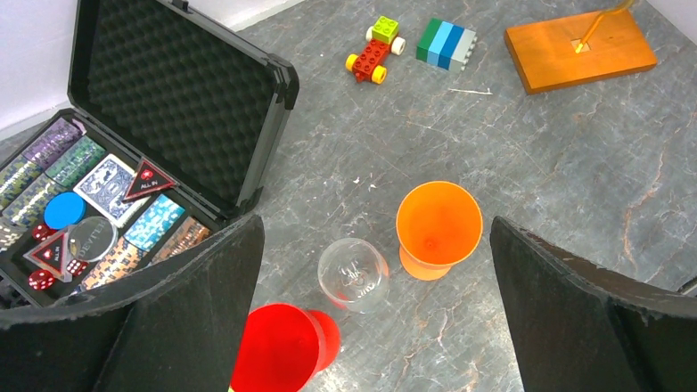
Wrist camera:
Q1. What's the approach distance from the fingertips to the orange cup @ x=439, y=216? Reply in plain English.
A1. The along-axis distance from the fingertips to the orange cup @ x=439, y=216 works out to 0.163m.

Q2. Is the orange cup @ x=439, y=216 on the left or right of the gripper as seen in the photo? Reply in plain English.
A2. From the hand's current position, the orange cup @ x=439, y=216 is to the right.

